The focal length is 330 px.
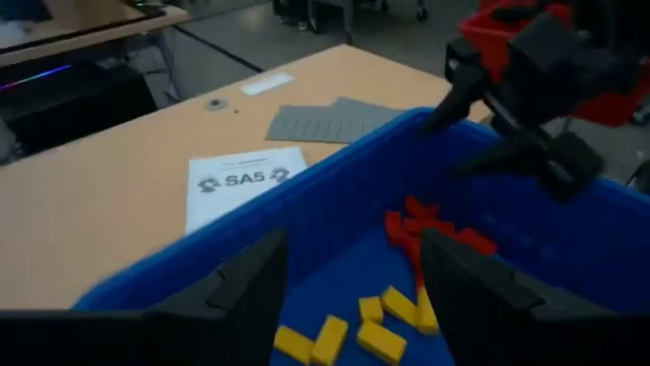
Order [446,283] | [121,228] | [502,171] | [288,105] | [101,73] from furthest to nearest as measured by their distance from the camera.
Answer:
[101,73] > [288,105] > [121,228] > [502,171] > [446,283]

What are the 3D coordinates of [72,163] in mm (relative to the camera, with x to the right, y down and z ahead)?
(-647, -57, 825)

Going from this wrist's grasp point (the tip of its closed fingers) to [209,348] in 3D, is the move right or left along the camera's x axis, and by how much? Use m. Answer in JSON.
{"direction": "left", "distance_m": 0.028}

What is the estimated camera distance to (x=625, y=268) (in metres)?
0.384

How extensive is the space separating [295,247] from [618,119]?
3.361 ft

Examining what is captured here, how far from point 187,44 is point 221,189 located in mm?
3586

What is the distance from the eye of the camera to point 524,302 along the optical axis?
6.1cm

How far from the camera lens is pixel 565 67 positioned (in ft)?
0.852

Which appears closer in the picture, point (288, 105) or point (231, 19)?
point (288, 105)

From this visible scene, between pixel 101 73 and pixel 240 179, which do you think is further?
pixel 101 73

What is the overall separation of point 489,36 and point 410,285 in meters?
0.947

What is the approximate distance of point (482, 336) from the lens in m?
0.072

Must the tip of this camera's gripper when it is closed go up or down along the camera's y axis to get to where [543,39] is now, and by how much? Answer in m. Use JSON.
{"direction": "up", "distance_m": 0.138}

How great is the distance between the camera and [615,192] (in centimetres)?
36.6

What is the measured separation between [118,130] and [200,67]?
2.464m

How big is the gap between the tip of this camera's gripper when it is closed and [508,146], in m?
0.246

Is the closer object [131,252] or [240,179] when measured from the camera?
[131,252]

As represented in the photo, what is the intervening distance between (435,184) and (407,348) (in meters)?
0.272

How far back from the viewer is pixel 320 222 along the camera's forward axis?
1.602 ft

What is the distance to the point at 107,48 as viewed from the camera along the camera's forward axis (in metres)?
1.906

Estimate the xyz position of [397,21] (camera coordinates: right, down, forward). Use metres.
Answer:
(0.840, -1.958, 3.909)

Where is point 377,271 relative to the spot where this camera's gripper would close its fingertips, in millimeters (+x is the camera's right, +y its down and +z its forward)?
(74, 125, 441)

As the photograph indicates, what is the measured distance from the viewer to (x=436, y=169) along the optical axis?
1.845 ft

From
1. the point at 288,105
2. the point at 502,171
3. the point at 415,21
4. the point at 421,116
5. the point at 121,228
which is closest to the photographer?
the point at 502,171

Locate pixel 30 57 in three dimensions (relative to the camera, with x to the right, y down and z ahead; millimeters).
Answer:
(-1463, -632, 1605)

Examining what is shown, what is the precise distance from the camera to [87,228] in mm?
649

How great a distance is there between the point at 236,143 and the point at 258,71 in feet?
7.726
